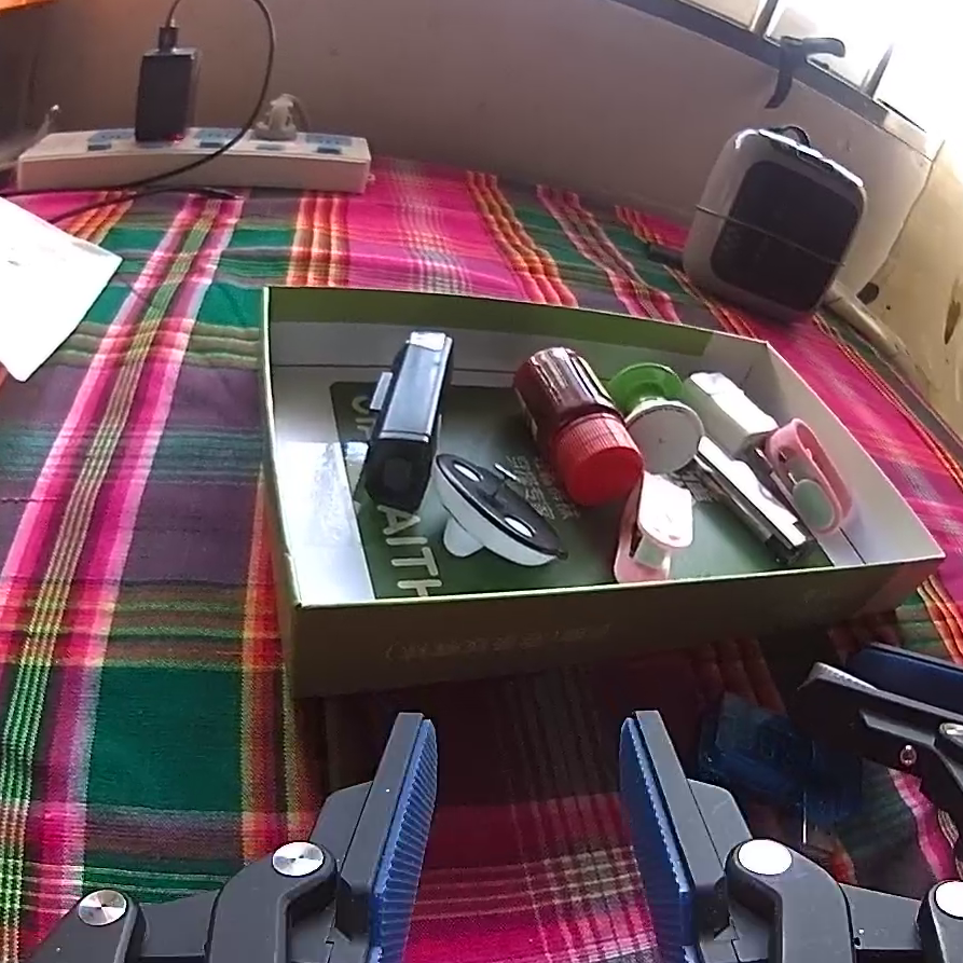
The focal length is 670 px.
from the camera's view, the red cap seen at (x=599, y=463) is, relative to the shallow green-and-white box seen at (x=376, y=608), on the right.
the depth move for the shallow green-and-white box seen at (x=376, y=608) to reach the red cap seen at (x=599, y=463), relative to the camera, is farther
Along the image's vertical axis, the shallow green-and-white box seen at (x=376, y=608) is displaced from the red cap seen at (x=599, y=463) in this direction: down.
